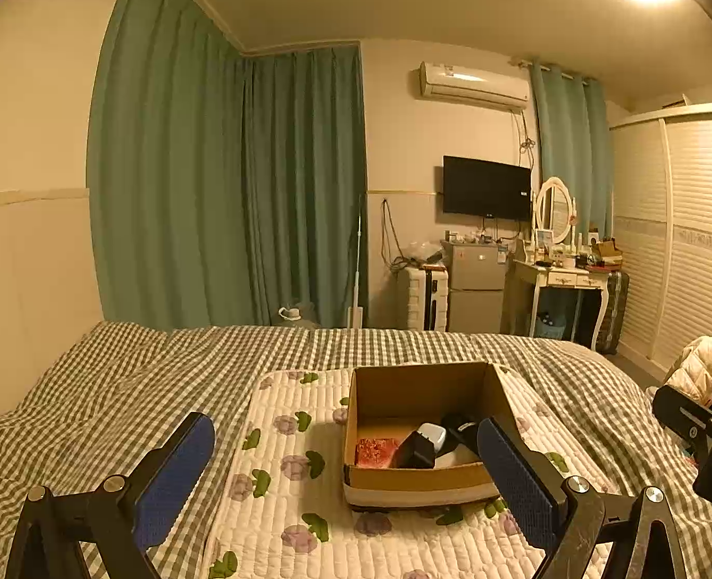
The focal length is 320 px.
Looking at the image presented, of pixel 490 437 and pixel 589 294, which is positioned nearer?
pixel 490 437

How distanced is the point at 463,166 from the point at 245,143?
1652mm

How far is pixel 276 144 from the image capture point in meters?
2.283

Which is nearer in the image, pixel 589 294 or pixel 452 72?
pixel 452 72

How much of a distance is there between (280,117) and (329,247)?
114.9 centimetres

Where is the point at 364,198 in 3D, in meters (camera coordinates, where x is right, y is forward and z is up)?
(0.065, 2.349, 0.682)

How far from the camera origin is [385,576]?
0.242 metres

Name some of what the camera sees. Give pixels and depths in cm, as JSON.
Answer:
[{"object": "white floral quilted mat", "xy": [357, 551], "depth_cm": 27.8}, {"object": "grey checked cover", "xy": [96, 385], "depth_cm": 54.2}, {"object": "open cardboard box", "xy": [422, 480], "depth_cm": 30.9}, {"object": "black cylinder", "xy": [461, 427], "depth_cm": 42.6}, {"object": "pale blue case", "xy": [434, 434], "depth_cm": 44.6}]

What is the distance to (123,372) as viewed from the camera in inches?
24.31

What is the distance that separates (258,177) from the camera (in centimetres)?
232.3

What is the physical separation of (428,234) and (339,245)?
682 mm

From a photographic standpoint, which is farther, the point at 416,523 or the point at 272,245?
the point at 272,245

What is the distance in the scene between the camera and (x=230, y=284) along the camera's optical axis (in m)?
2.058

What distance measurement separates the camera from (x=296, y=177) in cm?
232.9

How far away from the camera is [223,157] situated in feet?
6.245

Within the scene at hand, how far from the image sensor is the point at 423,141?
2.223 metres

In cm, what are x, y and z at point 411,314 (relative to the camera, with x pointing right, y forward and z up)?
(36.2, 206.1, -16.2)

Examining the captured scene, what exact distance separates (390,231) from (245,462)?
84.48 inches
